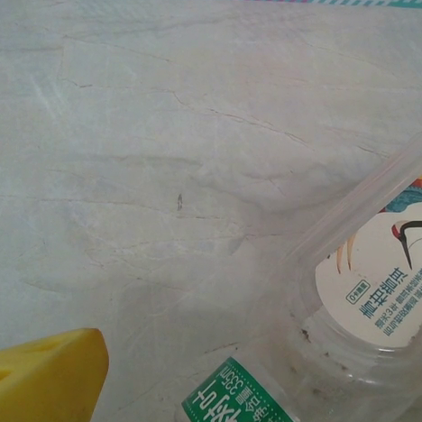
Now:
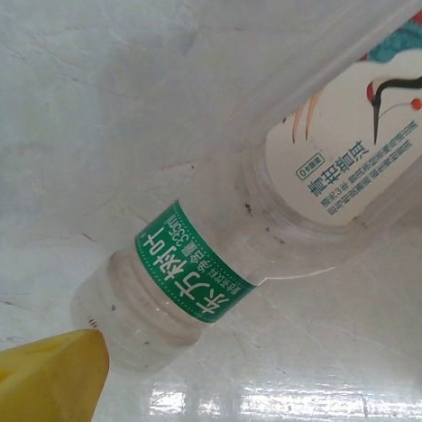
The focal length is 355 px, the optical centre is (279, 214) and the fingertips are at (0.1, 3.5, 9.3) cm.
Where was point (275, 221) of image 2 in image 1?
[333, 345]
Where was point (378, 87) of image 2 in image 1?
[400, 227]
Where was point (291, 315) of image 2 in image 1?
out of view
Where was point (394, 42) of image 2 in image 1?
[403, 199]
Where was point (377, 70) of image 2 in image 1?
[396, 217]
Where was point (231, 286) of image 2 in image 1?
out of view
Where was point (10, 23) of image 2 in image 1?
[99, 243]
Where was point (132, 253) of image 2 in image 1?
[177, 420]
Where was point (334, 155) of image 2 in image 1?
[377, 280]
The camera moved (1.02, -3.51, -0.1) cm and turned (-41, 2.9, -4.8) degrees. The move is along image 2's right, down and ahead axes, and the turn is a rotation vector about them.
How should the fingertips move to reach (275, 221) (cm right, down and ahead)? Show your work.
Match in image 1: (333, 345)
Lens distortion: small
With the camera's turn undone = (333, 345) rotated by (41, -2.9, 4.8) degrees = (314, 83)
Shift in y = 83 − 221 = -138 px
Pixels from centre = 83 − 214 = -131 px
Depth = (focal length × move down − pixels from centre × move ahead) / shift = (355 × (-3.51) − (-131) × (-0.1)) / (-138) = (-1246.05 − 13.1) / (-138) = -1259.15 / (-138) = 9.1 cm
Right of the camera = (x − centre x) × depth / focal length = (275 − 279) × 9.1 / 355 = -0.1 cm
Down from the camera = (y − centre y) × depth / focal length = (221 − 214) × 9.1 / 355 = 0.2 cm
Offset = (right, down, depth) − fingertips = (-0.1, 0.2, 9.1) − (0.1, 3.5, 9.3) = (-0.2, -3.3, -0.2) cm
Is that point where the fingertips would close? no
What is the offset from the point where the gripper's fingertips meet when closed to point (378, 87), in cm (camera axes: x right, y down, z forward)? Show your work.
Match in image 1: (400, 227)
Lens distortion: small
With the camera's turn undone = (400, 227) rotated by (41, -2.9, 4.8) degrees = (420, -55)
Shift in y = -55 − 87 = -142 px
Pixels from centre = -55 − 214 = -269 px
Depth = (focal length × move down − pixels from centre × move ahead) / shift = (355 × (-3.51) − (-269) × (-0.1)) / (-142) = (-1246.05 − 26.9) / (-142) = -1272.95 / (-142) = 9.0 cm
Right of the camera = (x − centre x) × depth / focal length = (378 − 279) × 9.0 / 355 = 2.5 cm
Down from the camera = (y − centre y) × depth / focal length = (87 − 214) × 9.0 / 355 = -3.2 cm
Offset = (right, down, depth) − fingertips = (2.5, -3.2, 9.0) − (0.1, 3.5, 9.3) = (2.4, -6.7, -0.3) cm
Is that point where the fingertips would close? no
